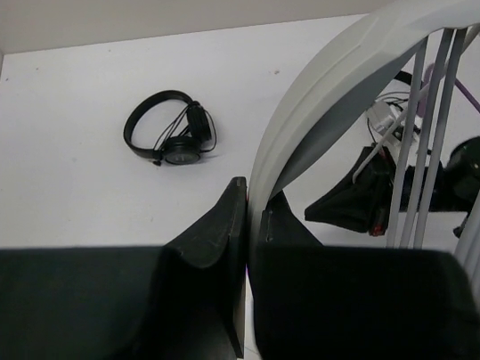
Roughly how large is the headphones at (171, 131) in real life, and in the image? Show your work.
Actual size ≈ 13.8 cm
Opposite edges: (145, 158), (199, 103)
Size in pixels = √((199 − 145)² + (158 − 103)²) = 77 px
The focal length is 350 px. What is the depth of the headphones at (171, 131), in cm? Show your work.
Depth = focal length × actual size ÷ size in pixels = 350 × 13.8 ÷ 77 = 62.7 cm
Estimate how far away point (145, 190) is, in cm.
63.1
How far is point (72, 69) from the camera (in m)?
0.74
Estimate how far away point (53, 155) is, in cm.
64.9
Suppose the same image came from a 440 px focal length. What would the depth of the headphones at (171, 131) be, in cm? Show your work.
Depth = focal length × actual size ÷ size in pixels = 440 × 13.8 ÷ 77 = 78.9 cm
